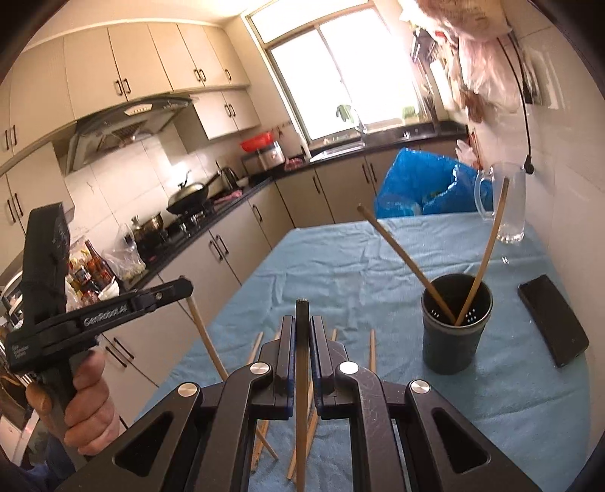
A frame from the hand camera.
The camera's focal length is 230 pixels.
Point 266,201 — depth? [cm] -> Looks like 164.6 cm.
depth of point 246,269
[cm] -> Depth: 144.9 cm.
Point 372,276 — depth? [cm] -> Depth: 43.2 cm.
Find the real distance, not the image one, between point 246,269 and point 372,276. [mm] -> ~1122 mm
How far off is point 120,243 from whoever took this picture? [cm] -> I'd estimate 86.0 cm.
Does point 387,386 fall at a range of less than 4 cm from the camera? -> no
